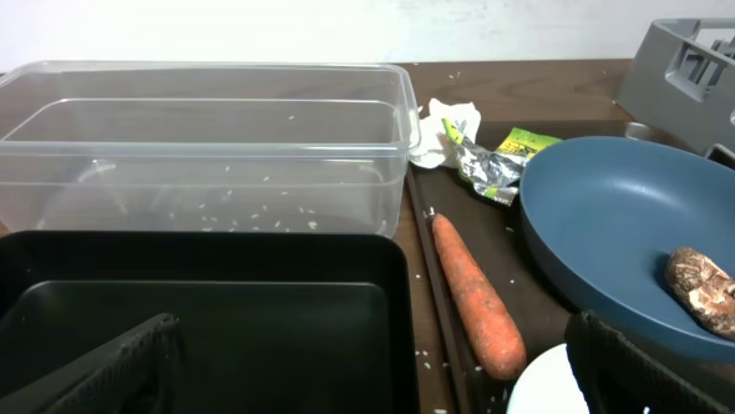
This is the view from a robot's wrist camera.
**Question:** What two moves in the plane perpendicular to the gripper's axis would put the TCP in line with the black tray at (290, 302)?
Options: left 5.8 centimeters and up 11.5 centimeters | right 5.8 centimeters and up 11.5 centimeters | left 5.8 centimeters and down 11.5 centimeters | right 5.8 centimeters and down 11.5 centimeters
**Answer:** left 5.8 centimeters and down 11.5 centimeters

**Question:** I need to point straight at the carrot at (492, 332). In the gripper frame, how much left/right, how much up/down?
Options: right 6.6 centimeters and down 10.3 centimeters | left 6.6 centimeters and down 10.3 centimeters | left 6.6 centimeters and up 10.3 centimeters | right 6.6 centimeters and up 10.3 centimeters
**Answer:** right 6.6 centimeters and down 10.3 centimeters

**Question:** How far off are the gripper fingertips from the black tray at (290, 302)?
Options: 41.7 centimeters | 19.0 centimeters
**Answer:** 19.0 centimeters

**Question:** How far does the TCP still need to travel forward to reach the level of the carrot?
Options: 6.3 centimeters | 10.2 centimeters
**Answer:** 10.2 centimeters

